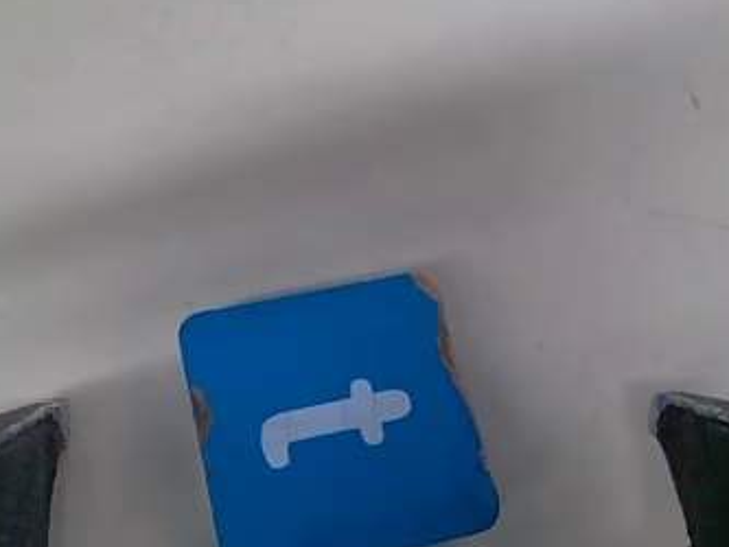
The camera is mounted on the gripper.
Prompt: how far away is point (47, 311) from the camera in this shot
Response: 99 mm.

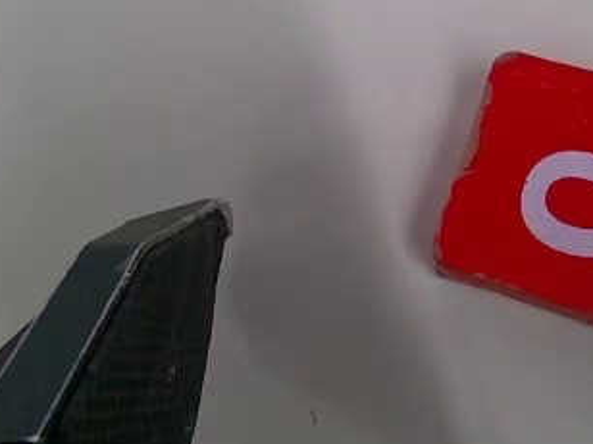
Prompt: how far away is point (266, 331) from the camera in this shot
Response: 105 mm.

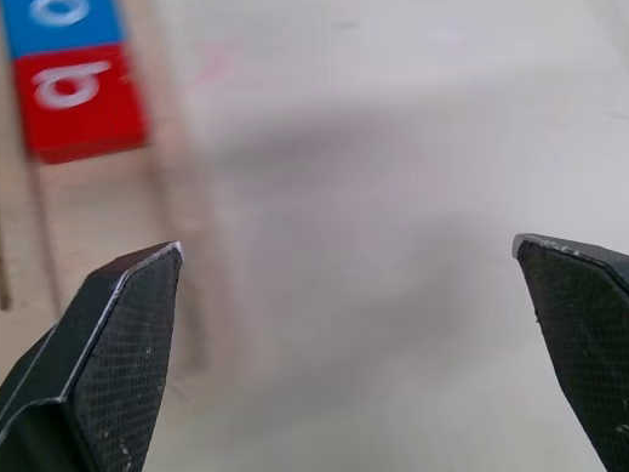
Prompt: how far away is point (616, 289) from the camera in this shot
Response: 73 mm.

